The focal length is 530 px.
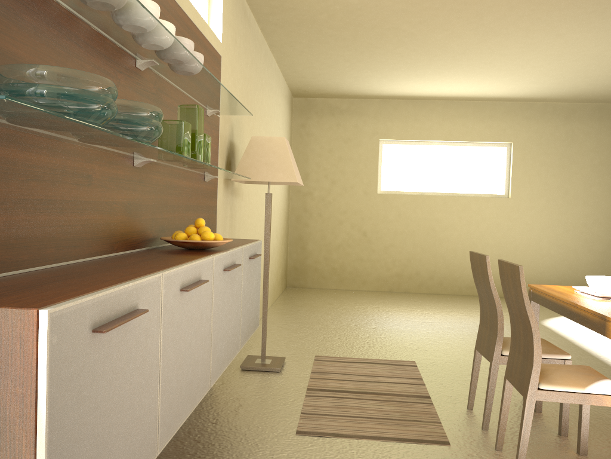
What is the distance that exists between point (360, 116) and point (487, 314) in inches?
217

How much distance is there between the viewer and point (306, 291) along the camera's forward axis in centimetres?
803

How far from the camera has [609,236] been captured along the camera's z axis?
26.3ft

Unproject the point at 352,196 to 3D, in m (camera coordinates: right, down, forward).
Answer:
(0.74, -0.52, 8.30)

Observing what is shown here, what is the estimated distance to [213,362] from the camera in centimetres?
229

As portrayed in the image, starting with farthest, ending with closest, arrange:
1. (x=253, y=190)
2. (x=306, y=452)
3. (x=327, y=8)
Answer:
(x=253, y=190)
(x=327, y=8)
(x=306, y=452)

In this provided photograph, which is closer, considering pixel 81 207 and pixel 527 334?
pixel 81 207

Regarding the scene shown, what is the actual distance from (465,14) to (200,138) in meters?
3.26

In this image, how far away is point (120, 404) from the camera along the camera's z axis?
4.40 feet

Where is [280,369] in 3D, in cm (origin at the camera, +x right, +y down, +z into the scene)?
(-19, 106, 402)

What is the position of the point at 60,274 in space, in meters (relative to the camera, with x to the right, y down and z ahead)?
(-0.68, 0.13, 1.47)

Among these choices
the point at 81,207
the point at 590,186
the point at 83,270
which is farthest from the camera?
the point at 590,186

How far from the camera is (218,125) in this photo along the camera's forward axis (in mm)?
3560

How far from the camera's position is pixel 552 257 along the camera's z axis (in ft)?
26.5

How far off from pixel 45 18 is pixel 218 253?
115cm

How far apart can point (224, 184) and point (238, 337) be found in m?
1.52

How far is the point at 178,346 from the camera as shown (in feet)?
5.88

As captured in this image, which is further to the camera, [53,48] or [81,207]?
[81,207]

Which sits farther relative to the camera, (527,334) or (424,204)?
(424,204)

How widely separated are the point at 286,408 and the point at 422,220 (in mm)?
5431

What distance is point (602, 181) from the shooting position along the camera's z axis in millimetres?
7988

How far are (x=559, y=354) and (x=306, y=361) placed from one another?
2.00 meters

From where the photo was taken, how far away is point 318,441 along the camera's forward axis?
2843mm
